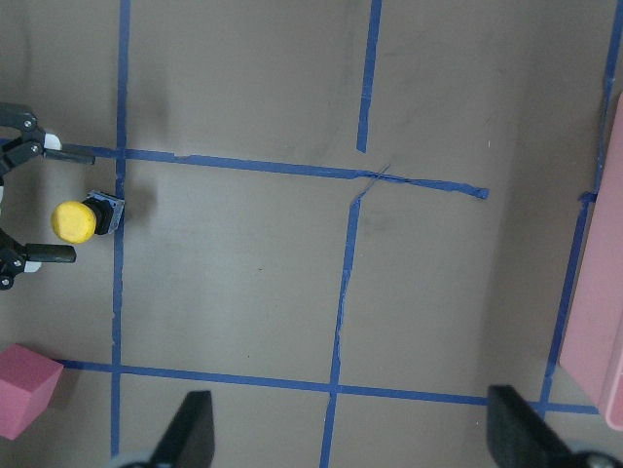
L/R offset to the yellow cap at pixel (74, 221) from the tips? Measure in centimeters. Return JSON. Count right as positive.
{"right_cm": -22.3}
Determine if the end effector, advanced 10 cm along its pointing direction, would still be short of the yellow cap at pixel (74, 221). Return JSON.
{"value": true}
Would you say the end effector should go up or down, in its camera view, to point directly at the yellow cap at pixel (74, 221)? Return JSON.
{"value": "up"}
